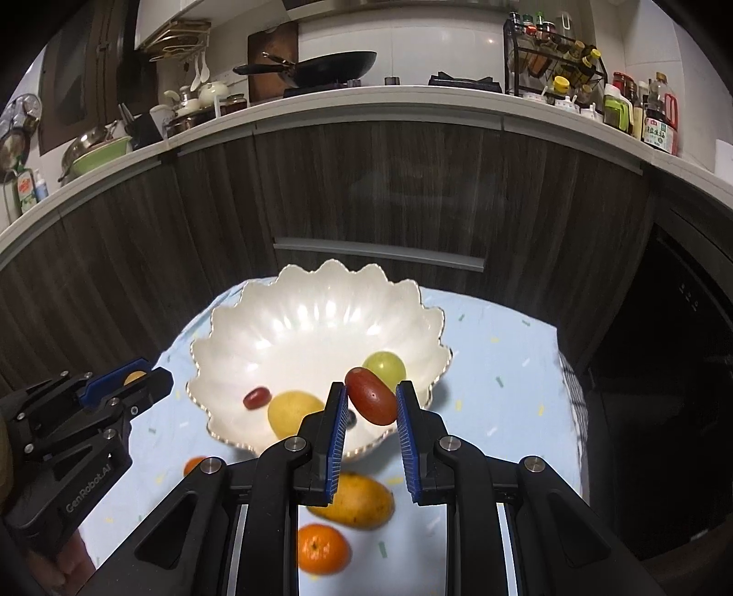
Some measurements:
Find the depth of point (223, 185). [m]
0.69
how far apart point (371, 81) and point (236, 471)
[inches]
32
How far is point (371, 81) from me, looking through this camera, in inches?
21
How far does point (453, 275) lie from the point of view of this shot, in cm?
68
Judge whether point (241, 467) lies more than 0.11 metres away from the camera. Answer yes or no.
no
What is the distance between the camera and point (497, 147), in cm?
46
